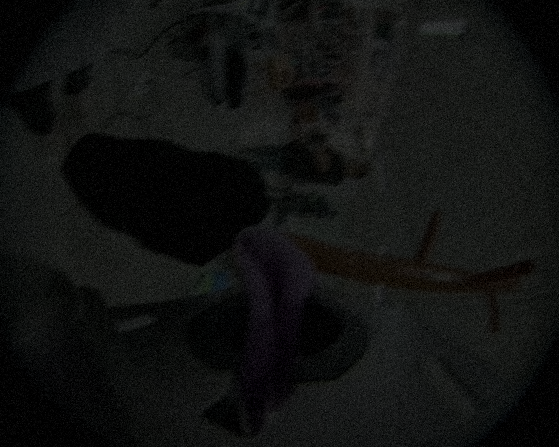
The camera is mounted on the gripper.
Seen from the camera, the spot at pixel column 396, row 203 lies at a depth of 2.2 m.
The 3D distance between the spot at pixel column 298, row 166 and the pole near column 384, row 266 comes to 1.3 m.
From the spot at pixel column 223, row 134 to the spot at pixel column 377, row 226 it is 3.8 m.
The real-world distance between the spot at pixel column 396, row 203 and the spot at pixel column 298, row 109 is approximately 3.7 m.
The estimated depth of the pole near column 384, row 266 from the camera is 0.1 m.
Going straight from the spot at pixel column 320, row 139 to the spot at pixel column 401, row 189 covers 3.7 m.
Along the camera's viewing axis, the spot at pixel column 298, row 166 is 1.3 m out.
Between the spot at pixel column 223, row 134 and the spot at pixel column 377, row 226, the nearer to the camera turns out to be the spot at pixel column 223, row 134.
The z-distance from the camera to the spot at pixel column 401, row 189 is 2.0 m.
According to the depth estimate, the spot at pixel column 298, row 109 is 3.3 m from the camera.
